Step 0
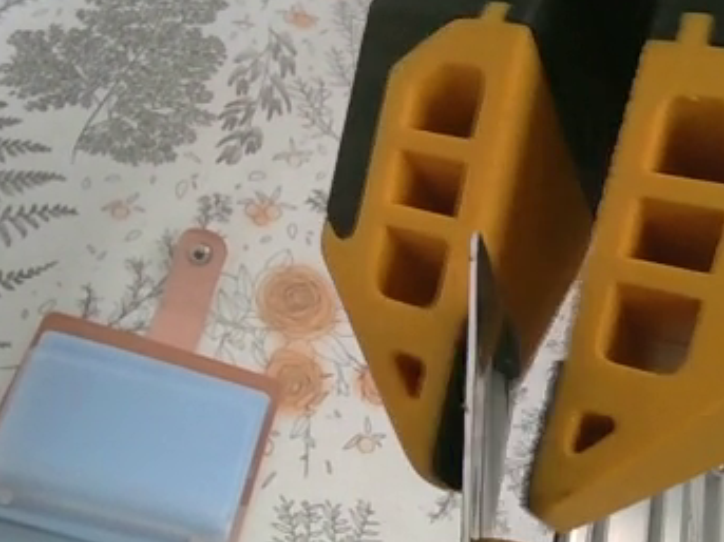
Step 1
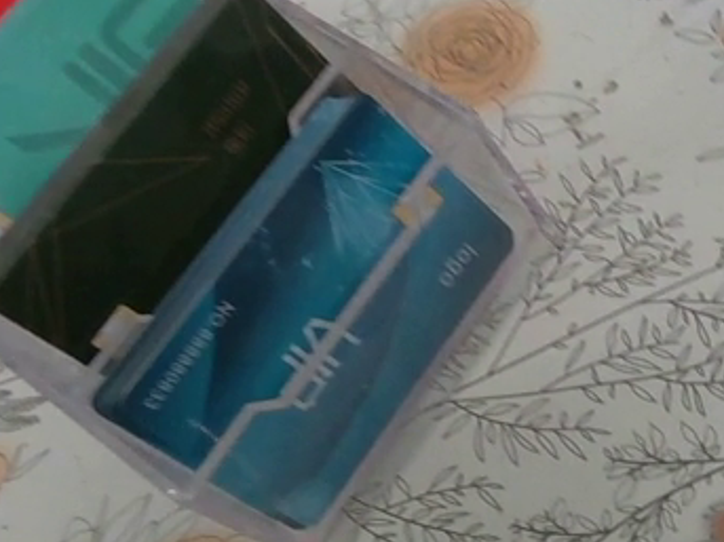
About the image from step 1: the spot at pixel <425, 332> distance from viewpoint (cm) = 20
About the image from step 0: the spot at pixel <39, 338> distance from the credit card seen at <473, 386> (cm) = 30
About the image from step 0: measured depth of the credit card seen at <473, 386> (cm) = 10
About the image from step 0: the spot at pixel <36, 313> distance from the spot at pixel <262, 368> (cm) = 10
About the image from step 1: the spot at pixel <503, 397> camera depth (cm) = 20
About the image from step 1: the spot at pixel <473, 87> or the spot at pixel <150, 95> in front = spot at pixel <150, 95>
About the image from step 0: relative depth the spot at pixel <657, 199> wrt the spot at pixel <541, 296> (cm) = -4
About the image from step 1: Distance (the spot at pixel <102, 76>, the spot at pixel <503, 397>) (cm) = 12
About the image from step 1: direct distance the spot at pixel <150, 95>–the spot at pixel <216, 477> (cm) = 8
